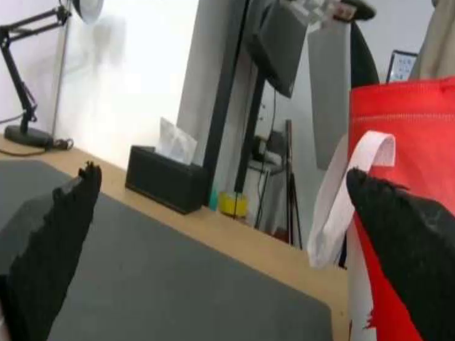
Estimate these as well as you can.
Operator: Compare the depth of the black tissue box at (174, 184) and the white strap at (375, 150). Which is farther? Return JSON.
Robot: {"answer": "black tissue box"}
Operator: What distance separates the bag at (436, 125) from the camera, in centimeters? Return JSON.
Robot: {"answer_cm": 23.1}
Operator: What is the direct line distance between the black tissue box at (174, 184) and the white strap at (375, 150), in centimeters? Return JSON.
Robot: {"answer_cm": 59.4}
